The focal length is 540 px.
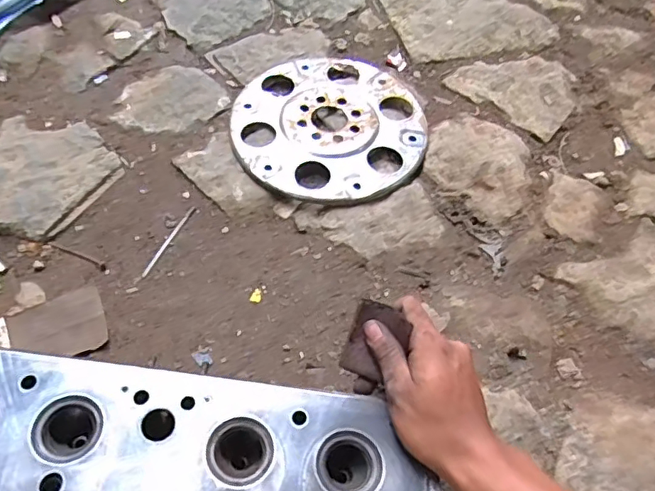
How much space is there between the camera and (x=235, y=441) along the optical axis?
0.441m

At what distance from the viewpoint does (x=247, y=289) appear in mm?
625

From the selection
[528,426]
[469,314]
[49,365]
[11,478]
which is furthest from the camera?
[469,314]

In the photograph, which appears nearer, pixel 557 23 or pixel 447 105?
pixel 447 105

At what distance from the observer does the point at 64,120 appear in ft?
2.357

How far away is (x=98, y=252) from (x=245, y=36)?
0.410 metres

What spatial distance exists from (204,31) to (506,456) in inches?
27.91

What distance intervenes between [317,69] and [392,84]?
0.109 meters

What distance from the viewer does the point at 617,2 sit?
0.972 meters

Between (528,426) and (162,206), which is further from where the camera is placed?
(162,206)

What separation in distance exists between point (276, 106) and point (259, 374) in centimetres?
36.6

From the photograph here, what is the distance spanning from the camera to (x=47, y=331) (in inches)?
22.73

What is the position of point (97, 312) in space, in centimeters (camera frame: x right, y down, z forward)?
(-25.5, 7.4, 59.5)

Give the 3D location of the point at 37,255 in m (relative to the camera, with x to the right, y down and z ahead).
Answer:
(-0.337, 0.011, 0.622)

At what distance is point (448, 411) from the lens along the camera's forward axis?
1.296 feet

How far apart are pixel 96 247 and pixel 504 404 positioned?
0.484 meters

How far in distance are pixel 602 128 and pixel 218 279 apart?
60.4 centimetres

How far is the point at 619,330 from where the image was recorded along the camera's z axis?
2.107 ft

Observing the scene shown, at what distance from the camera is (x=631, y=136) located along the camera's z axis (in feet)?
2.651

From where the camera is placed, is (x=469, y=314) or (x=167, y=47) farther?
(x=167, y=47)

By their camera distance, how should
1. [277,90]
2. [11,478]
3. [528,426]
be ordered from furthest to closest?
1. [277,90]
2. [528,426]
3. [11,478]

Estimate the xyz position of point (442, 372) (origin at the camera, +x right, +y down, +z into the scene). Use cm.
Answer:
(8.5, 9.4, 40.6)

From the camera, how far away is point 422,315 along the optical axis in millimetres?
432
